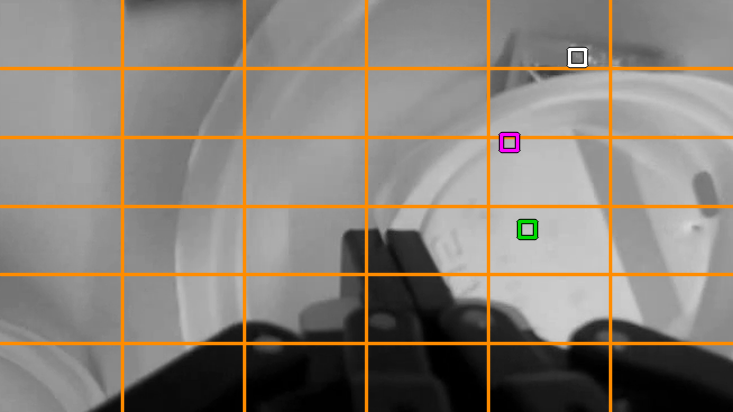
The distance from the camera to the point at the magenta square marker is 20 centimetres.
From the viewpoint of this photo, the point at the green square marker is 21 centimetres away.
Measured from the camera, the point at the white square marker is 20 centimetres away.
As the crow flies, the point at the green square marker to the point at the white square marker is 4 centimetres.
